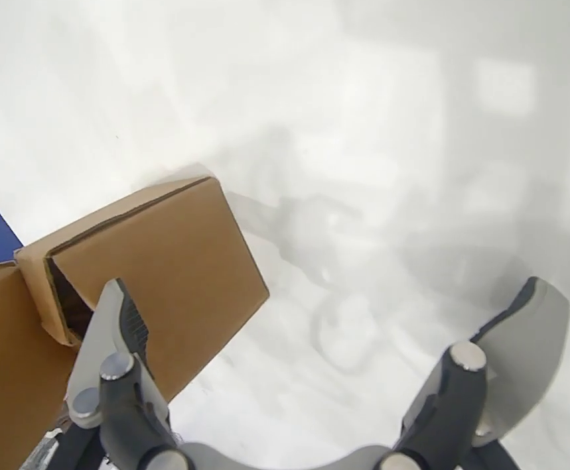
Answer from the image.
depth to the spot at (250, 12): 11.3 centimetres
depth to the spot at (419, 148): 10.1 centimetres
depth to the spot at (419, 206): 10.9 centimetres
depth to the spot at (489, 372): 7.7 centimetres
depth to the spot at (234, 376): 26.0 centimetres
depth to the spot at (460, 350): 7.7 centimetres
